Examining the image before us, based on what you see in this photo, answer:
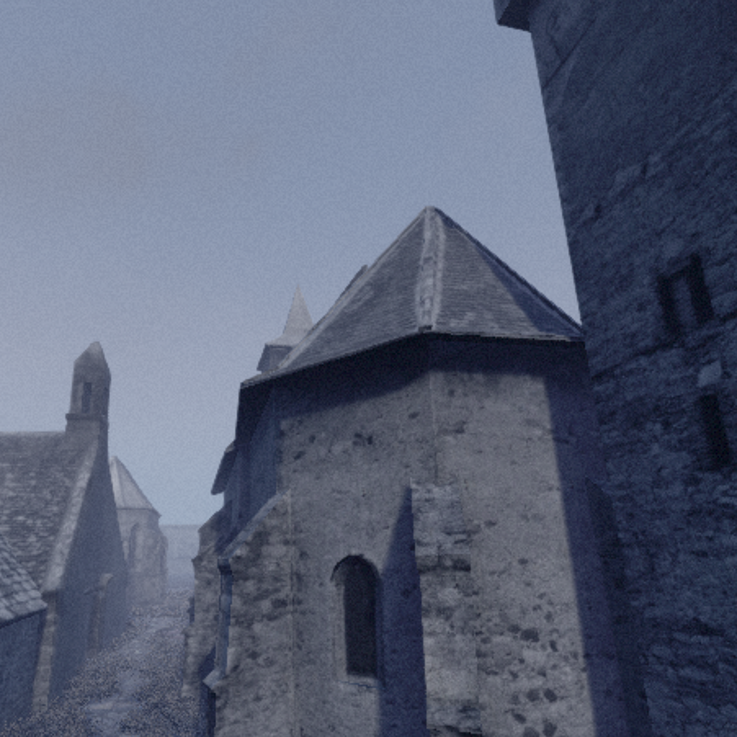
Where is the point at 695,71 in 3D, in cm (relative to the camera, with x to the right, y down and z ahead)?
(385, -351, 699)

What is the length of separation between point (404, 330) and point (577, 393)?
306 centimetres

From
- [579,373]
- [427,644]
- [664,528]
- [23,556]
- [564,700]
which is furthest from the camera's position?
[23,556]

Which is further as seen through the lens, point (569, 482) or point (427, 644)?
point (569, 482)

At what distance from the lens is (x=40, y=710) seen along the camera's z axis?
38.5 feet

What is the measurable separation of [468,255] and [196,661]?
1232 cm

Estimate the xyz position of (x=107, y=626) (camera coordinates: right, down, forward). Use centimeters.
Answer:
(-1157, 1144, 2124)

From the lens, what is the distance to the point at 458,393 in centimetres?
839

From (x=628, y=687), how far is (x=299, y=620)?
16.3ft

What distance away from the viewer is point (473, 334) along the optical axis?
8.01m

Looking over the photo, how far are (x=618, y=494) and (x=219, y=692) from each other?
6.57 m

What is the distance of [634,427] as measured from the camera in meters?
7.36

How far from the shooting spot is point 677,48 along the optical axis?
728 cm

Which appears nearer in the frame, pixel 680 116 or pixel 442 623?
pixel 442 623

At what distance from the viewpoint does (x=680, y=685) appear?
6.36m

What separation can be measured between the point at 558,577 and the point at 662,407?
2.89 metres

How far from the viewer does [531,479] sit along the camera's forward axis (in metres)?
8.26

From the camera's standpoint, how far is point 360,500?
8458 mm

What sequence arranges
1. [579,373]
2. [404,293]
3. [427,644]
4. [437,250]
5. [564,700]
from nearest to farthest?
[427,644] < [564,700] < [579,373] < [404,293] < [437,250]

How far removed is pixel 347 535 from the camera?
27.7 feet

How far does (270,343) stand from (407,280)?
20.4m

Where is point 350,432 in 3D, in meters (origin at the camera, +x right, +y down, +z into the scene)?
(-0.34, 1.13, 8.92)

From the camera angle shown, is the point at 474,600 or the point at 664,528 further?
the point at 474,600
